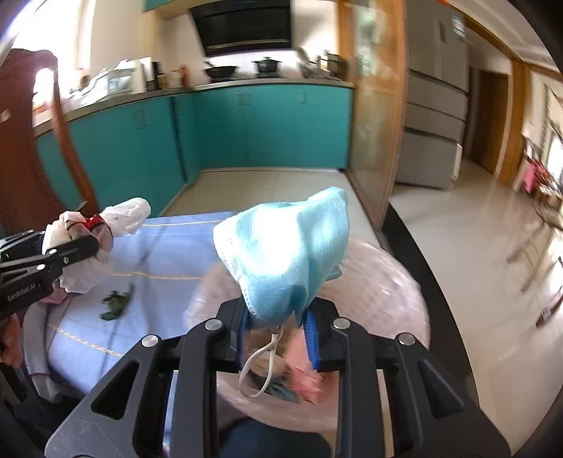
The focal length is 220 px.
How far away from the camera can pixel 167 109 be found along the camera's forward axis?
1116 mm

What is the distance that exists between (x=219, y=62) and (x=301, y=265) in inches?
92.11

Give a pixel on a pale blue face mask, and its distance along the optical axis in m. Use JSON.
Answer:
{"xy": [288, 253], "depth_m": 0.086}

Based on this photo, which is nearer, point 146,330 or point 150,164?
point 146,330

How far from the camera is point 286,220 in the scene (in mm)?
91

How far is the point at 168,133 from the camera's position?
119.1 centimetres

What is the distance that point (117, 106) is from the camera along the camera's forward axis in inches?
26.76

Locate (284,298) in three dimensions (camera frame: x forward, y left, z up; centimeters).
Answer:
(8.6, -0.2, -2.9)

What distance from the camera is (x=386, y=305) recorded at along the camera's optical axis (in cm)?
27.7

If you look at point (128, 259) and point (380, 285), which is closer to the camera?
point (380, 285)

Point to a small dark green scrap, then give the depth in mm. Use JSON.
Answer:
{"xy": [116, 303], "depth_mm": 258}

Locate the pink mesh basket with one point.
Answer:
(386, 281)

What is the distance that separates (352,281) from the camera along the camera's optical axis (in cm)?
33.5

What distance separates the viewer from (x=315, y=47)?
4.999 ft

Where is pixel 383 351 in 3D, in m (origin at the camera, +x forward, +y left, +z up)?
(0.065, -0.040, -0.047)

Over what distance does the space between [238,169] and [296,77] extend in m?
1.057

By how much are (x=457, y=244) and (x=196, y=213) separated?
1.674 metres

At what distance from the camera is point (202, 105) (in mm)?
1483

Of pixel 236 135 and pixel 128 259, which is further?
pixel 236 135

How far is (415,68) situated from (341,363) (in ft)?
6.144
